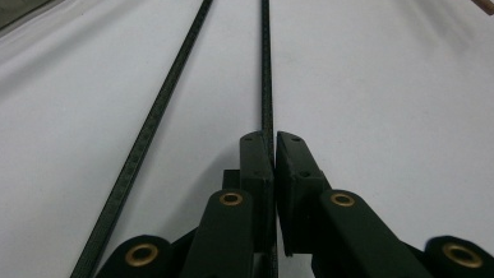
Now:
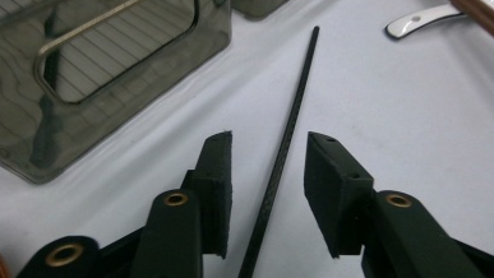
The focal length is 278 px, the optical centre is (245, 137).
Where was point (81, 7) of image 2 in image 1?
out of view
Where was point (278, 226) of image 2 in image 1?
[170, 143]
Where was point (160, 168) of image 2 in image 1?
[32, 90]
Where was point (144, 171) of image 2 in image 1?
[11, 93]
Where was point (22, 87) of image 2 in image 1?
out of view
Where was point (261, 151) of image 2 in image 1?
[157, 68]
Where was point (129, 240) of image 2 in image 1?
on the gripper
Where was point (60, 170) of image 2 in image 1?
out of view
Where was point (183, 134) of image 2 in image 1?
[64, 53]
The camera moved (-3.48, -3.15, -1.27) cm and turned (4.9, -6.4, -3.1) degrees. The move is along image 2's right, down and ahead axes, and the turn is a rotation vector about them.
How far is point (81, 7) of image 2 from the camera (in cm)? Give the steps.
In image 1: out of view, so can't triangulate
Depth ≈ 10.2 cm
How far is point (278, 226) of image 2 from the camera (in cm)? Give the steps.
In image 1: (170, 143)
Lens distortion: small
Without the rotation = (170, 143) rotated by (-4.9, 6.4, 3.1) degrees = (201, 163)
Disparity in x = 201 - 278 = -77 px
Pixels from centre = 201 - 245 = -44 px
Depth = (focal length × move right - pixels from centre × move ahead) / disparity = (278 × (-3.48) - (-44) × (-1.27)) / (-77) = (-967.44 - 55.88) / (-77) = -1023.32 / (-77) = 13.3 cm
